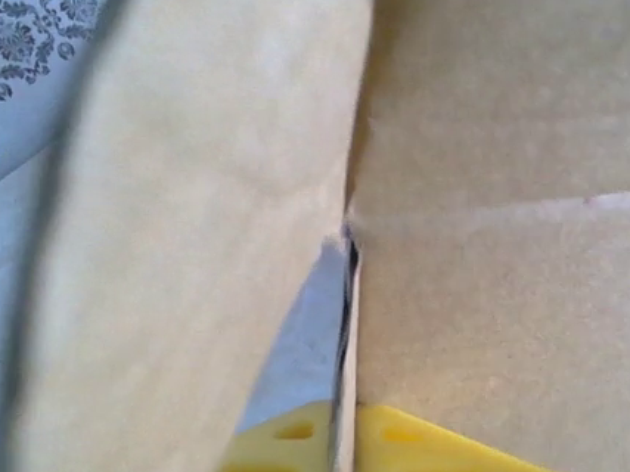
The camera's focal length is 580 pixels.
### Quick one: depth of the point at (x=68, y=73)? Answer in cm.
49.2 cm

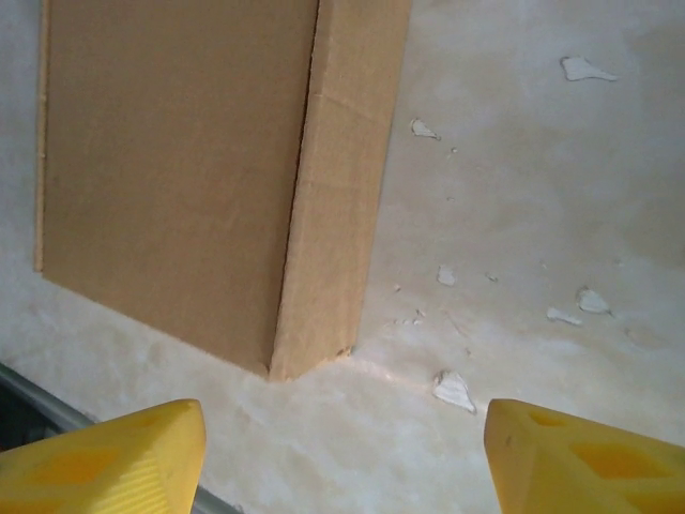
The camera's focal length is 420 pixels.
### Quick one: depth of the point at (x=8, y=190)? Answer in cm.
31.6 cm

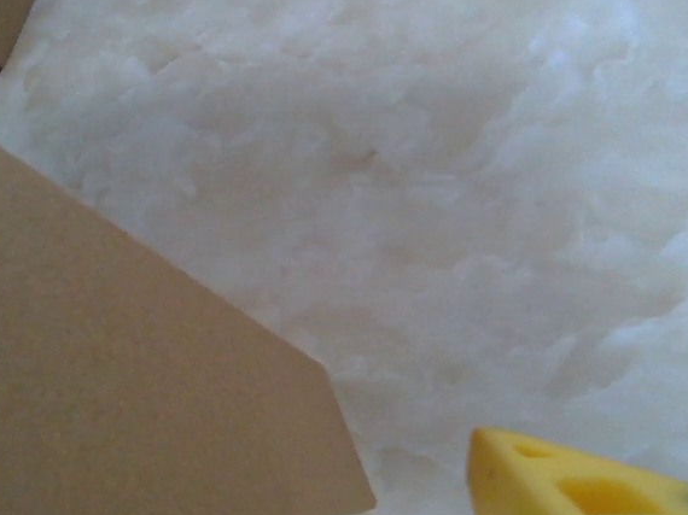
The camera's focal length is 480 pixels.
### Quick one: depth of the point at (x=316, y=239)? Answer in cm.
19.3 cm

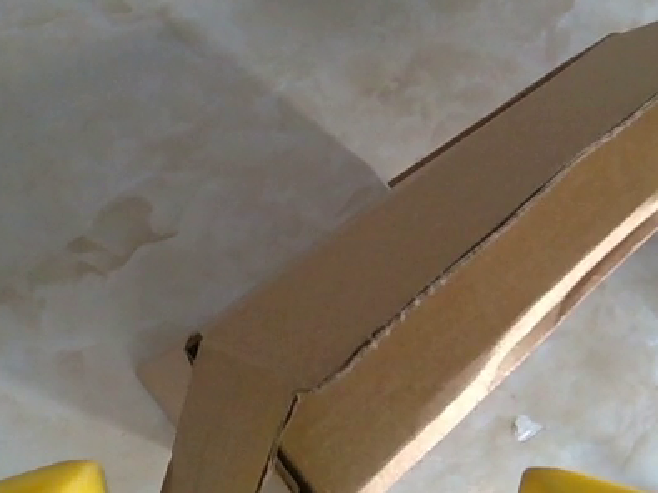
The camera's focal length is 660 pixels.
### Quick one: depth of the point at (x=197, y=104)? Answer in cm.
30.8 cm

